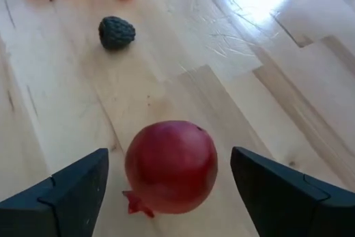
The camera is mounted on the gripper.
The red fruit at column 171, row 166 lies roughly 12 millimetres from the fingertips.
